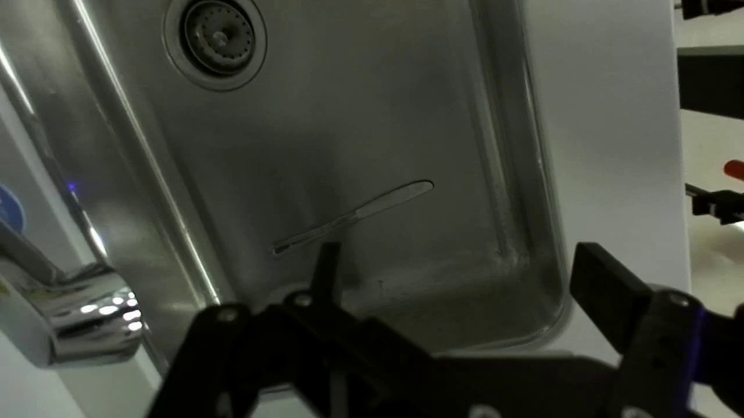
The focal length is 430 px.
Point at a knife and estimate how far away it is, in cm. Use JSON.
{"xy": [372, 209], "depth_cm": 52.4}
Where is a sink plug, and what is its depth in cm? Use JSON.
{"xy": [219, 38], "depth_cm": 48.2}
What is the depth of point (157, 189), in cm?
50.4
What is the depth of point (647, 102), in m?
0.32
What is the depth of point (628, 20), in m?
0.30
